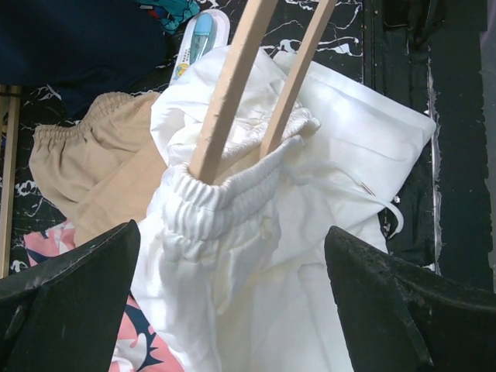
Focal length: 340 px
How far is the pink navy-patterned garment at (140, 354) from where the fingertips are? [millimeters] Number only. 334
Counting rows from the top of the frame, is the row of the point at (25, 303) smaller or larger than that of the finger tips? larger
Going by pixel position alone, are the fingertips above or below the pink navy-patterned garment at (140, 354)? above
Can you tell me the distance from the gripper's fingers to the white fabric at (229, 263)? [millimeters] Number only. 35
